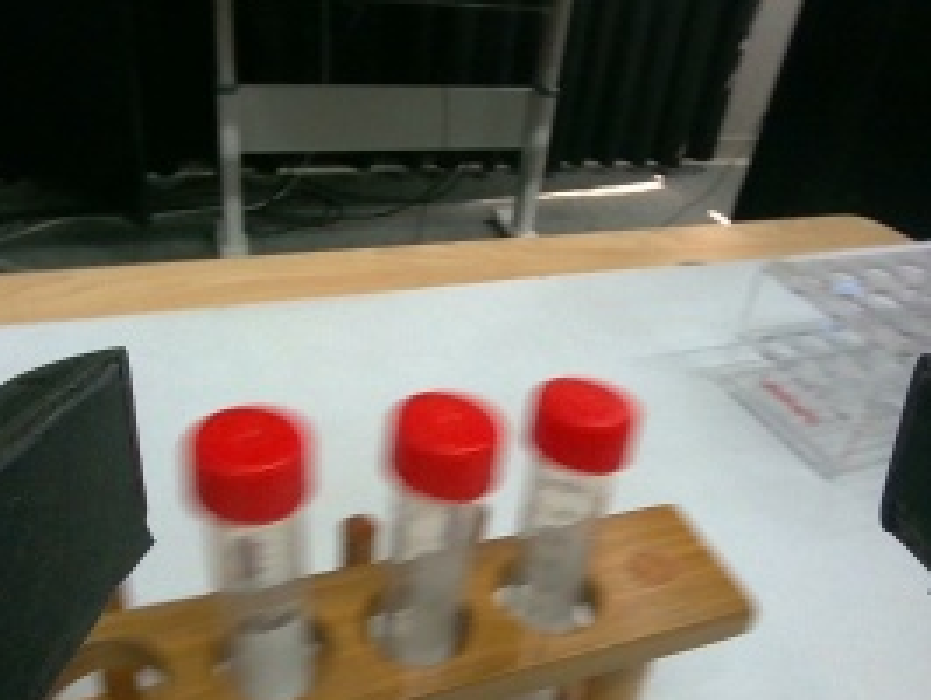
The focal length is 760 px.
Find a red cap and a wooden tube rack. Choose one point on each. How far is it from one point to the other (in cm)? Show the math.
Red cap: at (442, 425), depth ≈ 13.5 cm
Wooden tube rack: at (670, 603), depth ≈ 16.6 cm
Gap across the image ≈ 6.5 cm
Depth gap = 16.6 − 13.5 = 3.1 cm
Distance = √(gap across the image² + depth gap²) = √(6.5² + 3.1²) = 7.2 cm
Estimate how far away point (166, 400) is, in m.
0.34
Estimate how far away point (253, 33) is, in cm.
182.7
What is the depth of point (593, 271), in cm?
54.9
